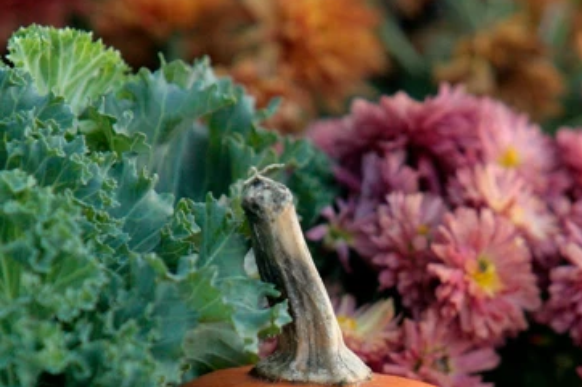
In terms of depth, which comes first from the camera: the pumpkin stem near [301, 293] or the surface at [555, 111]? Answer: pumpkin stem near [301, 293]
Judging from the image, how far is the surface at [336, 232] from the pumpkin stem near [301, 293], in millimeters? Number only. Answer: 96
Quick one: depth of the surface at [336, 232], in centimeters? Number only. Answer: 73.5
